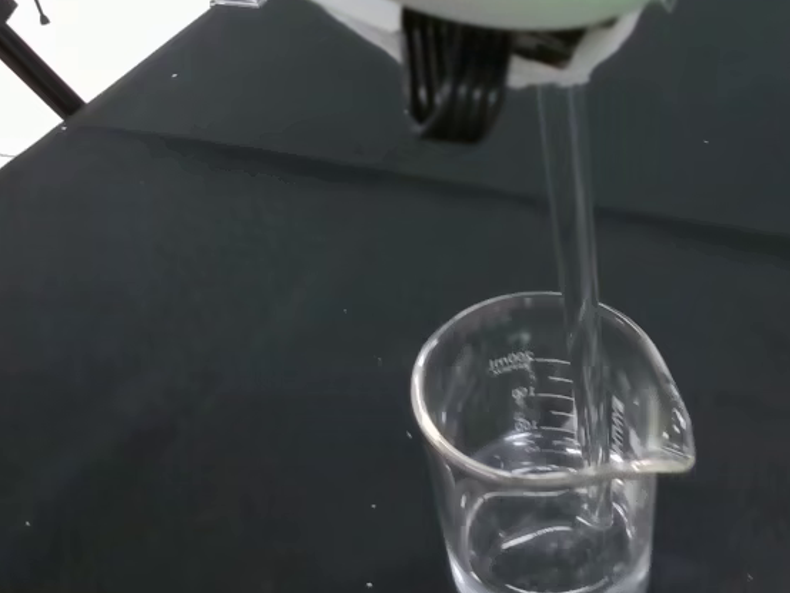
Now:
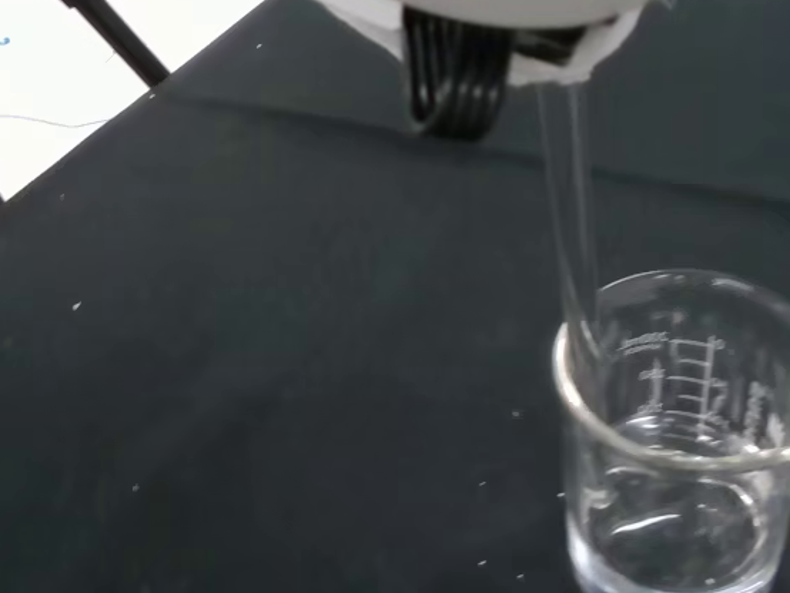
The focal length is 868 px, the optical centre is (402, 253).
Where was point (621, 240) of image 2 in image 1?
[518, 259]
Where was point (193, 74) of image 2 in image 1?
[107, 105]
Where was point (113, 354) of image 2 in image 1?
[13, 391]
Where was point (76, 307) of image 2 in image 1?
out of view
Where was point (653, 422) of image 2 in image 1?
[527, 439]
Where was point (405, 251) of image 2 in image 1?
[310, 277]
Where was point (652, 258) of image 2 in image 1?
[547, 276]
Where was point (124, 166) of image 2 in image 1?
[33, 199]
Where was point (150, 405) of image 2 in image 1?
[48, 442]
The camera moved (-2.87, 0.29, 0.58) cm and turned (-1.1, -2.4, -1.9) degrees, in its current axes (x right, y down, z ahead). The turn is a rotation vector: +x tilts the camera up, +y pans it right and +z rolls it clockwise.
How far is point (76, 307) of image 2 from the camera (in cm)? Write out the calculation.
Match in image 1: out of view, so can't triangulate
Depth by eye ~ 42.7 cm
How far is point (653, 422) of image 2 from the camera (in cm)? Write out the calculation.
Match in image 1: (527, 439)
Lens distortion: small
With the camera's turn undone = (527, 439) rotated by (1.1, 2.4, 1.9) degrees = (558, 427)
Shift in x = 558 - 653 = -95 px
Pixels from centre = 558 - 402 = 156 px
Depth = (focal length * move right - pixels from centre * move ahead) / shift = (868 * (-2.87) - 156 * 0.58) / (-95) = (-2491.16 - 90.48) / (-95) = -2581.64 / (-95) = 27.2 cm
